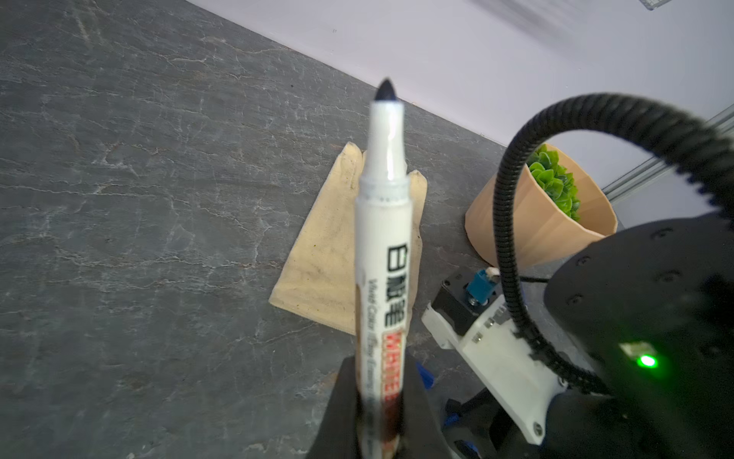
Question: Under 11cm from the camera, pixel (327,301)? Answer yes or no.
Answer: No

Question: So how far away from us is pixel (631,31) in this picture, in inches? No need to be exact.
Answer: 18in

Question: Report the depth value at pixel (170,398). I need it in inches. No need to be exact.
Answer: 7in

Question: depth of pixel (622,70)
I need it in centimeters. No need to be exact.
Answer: 49cm

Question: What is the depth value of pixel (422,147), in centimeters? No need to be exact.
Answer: 44cm

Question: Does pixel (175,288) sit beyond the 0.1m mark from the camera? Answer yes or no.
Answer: Yes

